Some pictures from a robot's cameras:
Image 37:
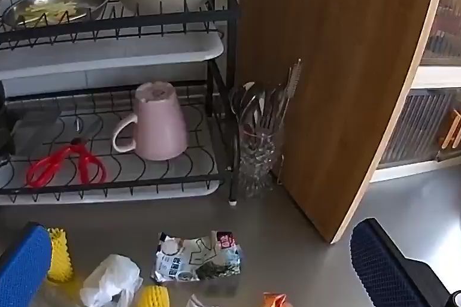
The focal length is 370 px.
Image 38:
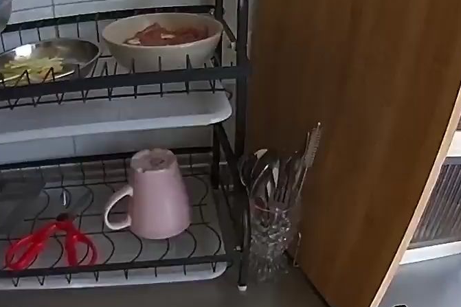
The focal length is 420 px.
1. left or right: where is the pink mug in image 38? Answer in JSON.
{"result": "left"}
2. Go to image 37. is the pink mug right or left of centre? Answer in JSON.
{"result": "left"}
